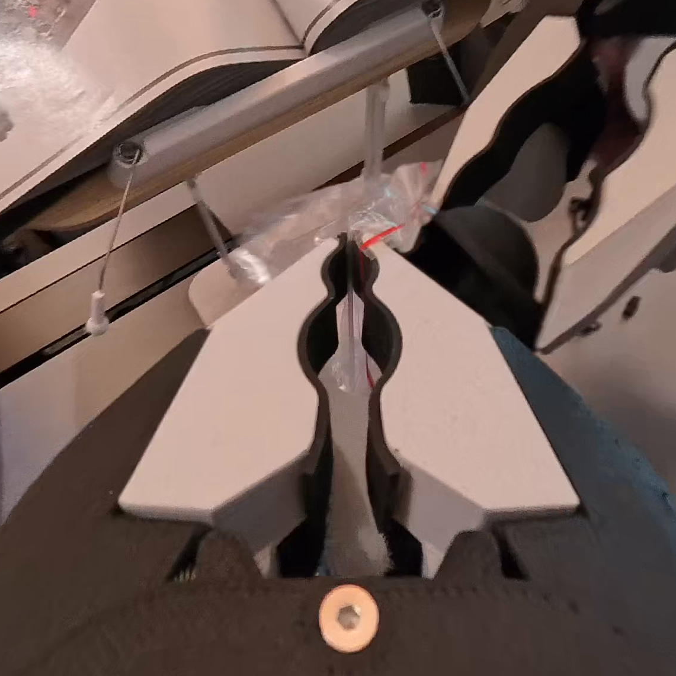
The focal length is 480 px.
The camera is separated from the point at (415, 226) by 5.7 in.
The distance of the point at (124, 106) from the point at (35, 44) is about 2.2 in.
The point at (31, 20) has a depth from the camera of 8.4 in.
The range from the camera to the point at (382, 481) is 3.0 in.
The point at (35, 44) has a depth from the camera of 8.4 in.
